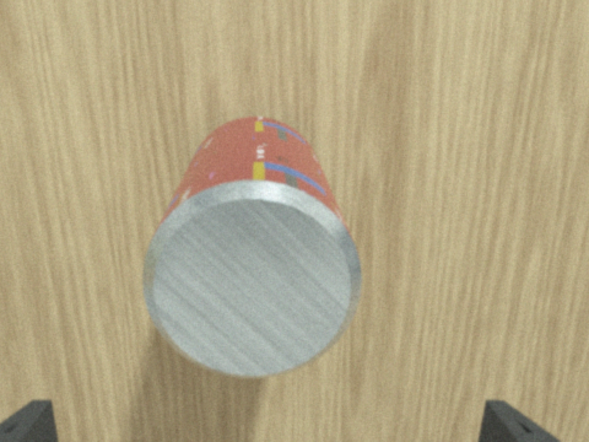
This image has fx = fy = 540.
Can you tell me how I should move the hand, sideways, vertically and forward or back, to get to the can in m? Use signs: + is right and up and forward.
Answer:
-0.004, +0.021, +0.045
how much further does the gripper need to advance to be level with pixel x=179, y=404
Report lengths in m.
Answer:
0.164
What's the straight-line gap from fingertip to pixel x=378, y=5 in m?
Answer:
0.198
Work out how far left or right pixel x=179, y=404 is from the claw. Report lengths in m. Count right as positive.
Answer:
-0.053
